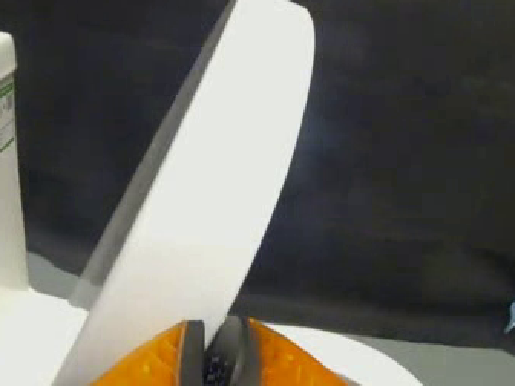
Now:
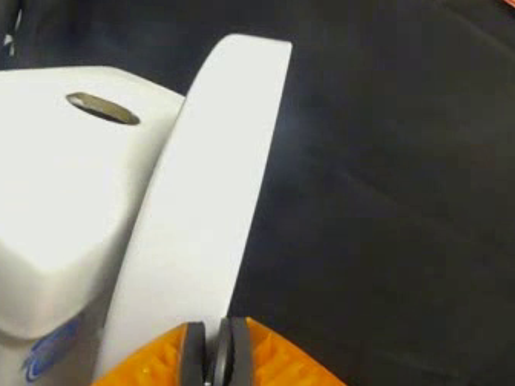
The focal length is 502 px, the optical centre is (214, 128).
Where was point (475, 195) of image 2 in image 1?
[381, 45]
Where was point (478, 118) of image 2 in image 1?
out of view
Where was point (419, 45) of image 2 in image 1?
out of view
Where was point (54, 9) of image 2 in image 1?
out of view
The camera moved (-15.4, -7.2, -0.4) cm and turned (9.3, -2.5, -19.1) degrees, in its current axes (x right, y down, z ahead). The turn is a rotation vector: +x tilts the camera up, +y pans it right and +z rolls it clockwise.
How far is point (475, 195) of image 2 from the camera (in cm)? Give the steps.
Match in image 1: (381, 45)
Lens distortion: too large to triangulate
Depth by eye ≈ 93.1 cm
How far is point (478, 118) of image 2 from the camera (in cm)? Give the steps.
Match in image 1: out of view, so can't triangulate
Depth by eye ≈ 91.0 cm
